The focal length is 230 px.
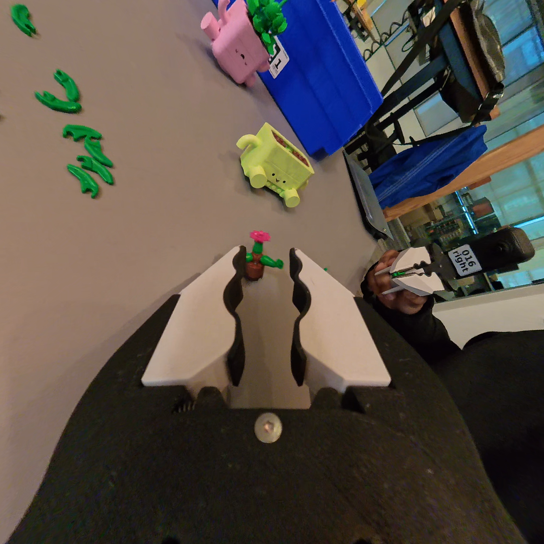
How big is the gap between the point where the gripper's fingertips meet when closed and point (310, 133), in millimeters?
273

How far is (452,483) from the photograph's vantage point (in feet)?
0.141

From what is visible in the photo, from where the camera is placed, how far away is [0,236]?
0.098 metres

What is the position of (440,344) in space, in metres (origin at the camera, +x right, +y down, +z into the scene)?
(0.285, 0.122, 0.386)

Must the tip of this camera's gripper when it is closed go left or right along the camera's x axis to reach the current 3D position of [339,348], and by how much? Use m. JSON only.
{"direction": "right", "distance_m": 0.022}

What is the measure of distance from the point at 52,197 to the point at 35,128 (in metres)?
0.040

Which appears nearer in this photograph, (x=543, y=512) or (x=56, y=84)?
(x=56, y=84)

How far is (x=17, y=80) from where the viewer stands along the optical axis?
0.120m

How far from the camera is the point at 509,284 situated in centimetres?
431.9

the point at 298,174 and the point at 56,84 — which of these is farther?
the point at 298,174

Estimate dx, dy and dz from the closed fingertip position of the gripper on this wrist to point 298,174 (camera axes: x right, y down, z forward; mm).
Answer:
(27, -84, 80)

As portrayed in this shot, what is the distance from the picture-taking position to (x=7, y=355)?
8.9cm

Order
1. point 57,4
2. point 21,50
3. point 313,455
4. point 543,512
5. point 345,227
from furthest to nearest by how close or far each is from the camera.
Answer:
point 345,227 > point 543,512 > point 57,4 > point 21,50 > point 313,455

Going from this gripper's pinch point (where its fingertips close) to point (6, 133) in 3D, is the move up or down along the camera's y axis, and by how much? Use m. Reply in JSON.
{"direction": "up", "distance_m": 0.053}

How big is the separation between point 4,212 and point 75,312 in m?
0.052

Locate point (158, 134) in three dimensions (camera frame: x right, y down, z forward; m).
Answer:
(-0.086, -0.104, 0.172)

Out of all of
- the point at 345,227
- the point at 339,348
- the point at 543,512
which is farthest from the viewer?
the point at 345,227

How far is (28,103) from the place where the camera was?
120mm

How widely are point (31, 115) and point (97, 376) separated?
0.146m

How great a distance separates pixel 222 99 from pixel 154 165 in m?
0.144

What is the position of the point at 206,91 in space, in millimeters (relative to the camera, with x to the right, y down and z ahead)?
(-66, -182, 230)

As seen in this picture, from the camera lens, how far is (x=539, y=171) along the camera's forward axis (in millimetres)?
4627

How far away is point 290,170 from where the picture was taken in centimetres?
22.6

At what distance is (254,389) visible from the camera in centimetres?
16.0

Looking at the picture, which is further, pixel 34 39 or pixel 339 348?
pixel 34 39

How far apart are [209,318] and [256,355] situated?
0.324 feet

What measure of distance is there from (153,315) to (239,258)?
5.5 centimetres
